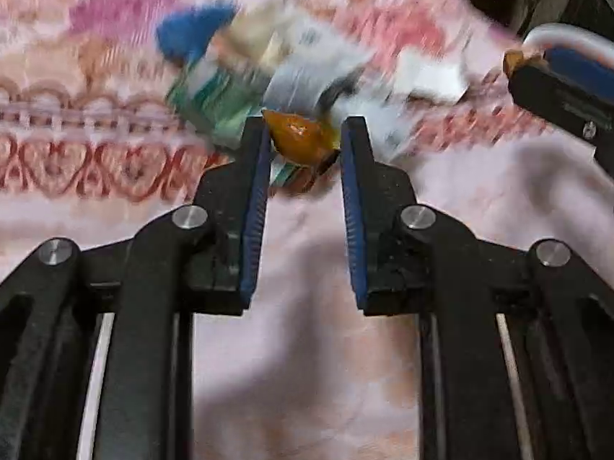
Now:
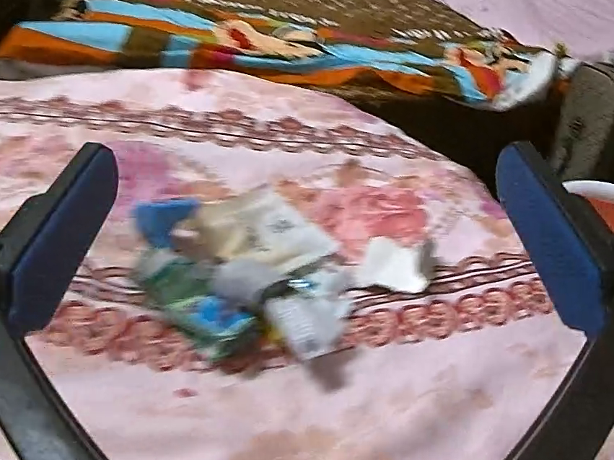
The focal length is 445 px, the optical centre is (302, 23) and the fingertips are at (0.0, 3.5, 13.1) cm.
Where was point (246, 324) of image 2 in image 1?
[314, 131]
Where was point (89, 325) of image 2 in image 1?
[129, 166]
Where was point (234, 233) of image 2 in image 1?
[270, 44]
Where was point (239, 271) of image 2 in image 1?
[295, 74]
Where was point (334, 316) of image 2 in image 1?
[396, 116]
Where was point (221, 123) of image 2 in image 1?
out of view
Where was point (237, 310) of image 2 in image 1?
[302, 116]
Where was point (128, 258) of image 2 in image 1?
[154, 83]
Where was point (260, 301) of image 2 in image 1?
[323, 104]
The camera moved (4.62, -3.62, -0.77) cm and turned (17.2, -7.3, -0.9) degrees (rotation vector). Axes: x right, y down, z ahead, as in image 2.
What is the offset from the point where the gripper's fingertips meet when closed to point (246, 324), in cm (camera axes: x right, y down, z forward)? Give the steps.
Same point in image 1: (314, 131)
Lens distortion: too large to triangulate
Estimated depth ≈ 15.2 cm
Right of the camera ≈ -2.3 cm
Down from the camera ≈ 12.4 cm
Offset = (right, down, depth) − fingertips = (-2.3, 12.4, 15.2) − (0.0, 3.5, 13.1) = (-2.3, 8.9, 2.1) cm
Between the fingers? no
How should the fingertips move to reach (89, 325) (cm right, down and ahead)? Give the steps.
Same point in image 1: (129, 166)
Lens distortion: too large to triangulate
Estimated depth ≈ 14.7 cm
Right of the camera ≈ -9.5 cm
Down from the camera ≈ 13.5 cm
Offset = (right, down, depth) − fingertips = (-9.5, 13.5, 14.7) − (0.0, 3.5, 13.1) = (-9.5, 10.0, 1.6) cm
Between the fingers? no
